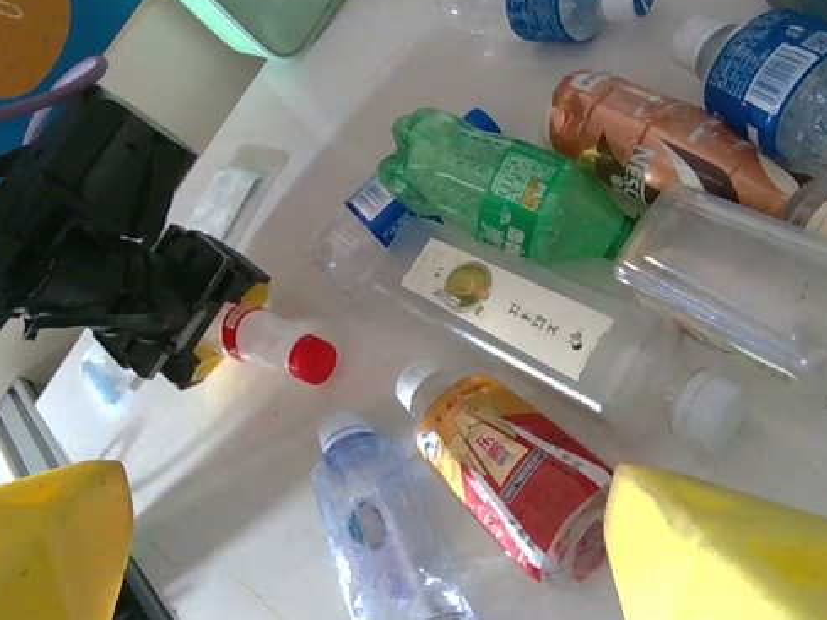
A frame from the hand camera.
**If the white label near (556, 330) stays put and the blue label near (773, 54) is nudged sideways toward it, is the blue label near (773, 54) nudged right or left?**
left

**If a spotlight sweeping sideways lit the white label near (556, 330) first and then the red cap near (313, 360), which way was it moving, left or right?**
left

**Excluding the object nearer the left edge of the view, which one remains, the red cap near (313, 360) or the blue label near (773, 54)?**
the blue label

**Viewing this photo on a small screen that starts at the top and scrolls down, which of the red cap near (313, 360) or the blue label near (773, 54) comes into view first?**
the blue label

